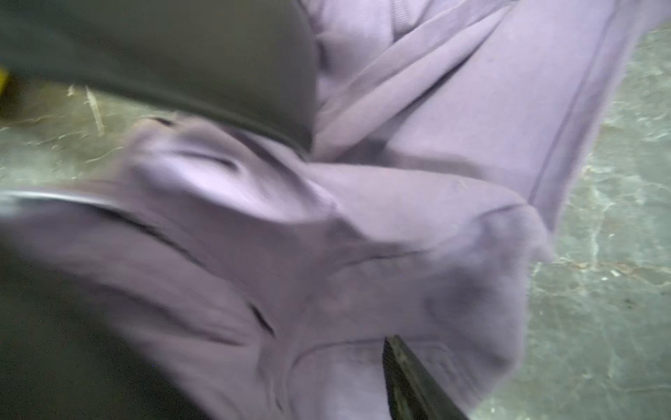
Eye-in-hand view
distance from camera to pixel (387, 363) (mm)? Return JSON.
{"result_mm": 91}
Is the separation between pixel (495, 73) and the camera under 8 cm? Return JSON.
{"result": false}
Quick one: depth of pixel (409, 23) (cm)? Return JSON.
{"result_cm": 14.7}
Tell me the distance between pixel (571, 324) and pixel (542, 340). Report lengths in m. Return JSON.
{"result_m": 0.020}
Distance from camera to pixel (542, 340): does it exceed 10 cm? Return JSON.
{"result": true}
